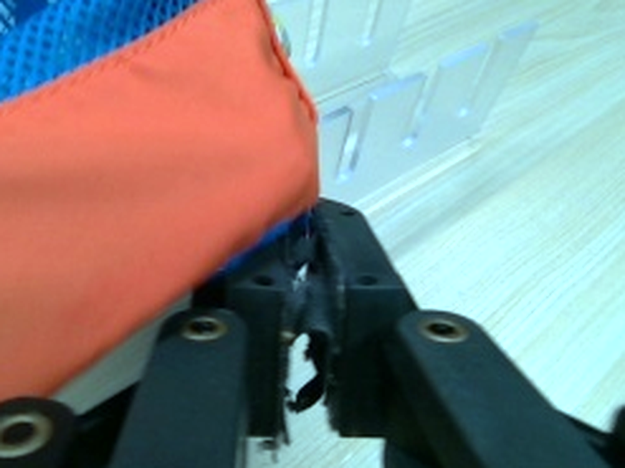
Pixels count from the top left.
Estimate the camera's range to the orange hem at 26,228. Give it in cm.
6.8

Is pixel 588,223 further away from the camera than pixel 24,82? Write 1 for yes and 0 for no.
1

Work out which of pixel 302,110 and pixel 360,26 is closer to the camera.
pixel 302,110

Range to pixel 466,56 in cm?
22.9

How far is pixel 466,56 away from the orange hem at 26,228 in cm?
20.2

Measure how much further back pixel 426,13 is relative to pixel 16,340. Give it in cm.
31.5

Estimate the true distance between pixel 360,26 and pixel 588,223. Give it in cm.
14.5

